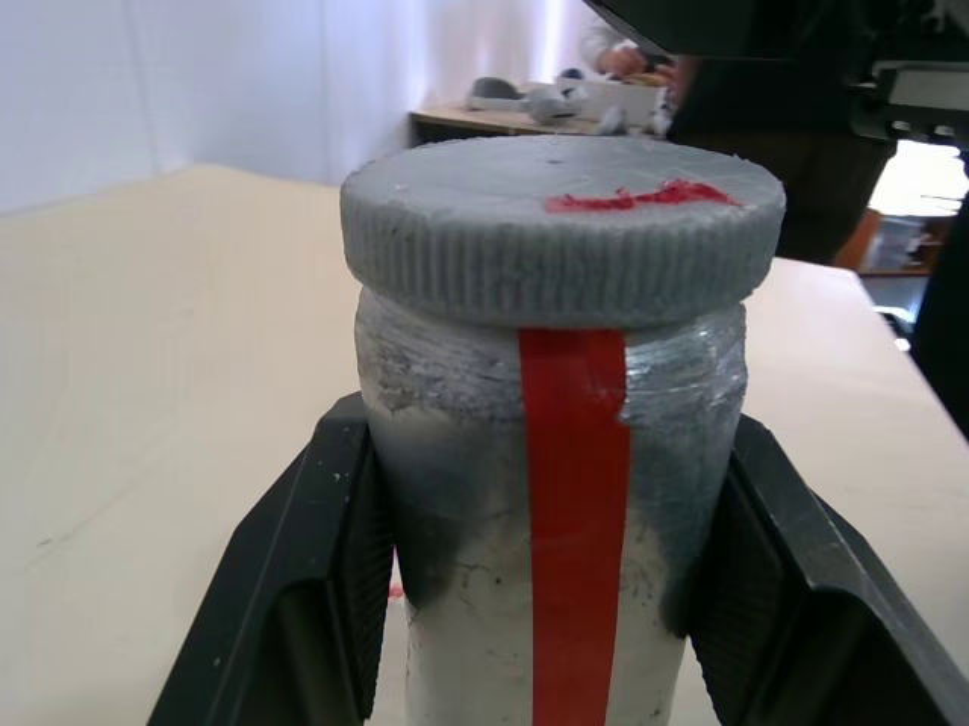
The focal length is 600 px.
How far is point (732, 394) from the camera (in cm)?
6.3
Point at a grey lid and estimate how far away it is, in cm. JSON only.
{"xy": [563, 227], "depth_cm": 5.3}
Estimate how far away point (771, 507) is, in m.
0.063
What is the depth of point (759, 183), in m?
0.064
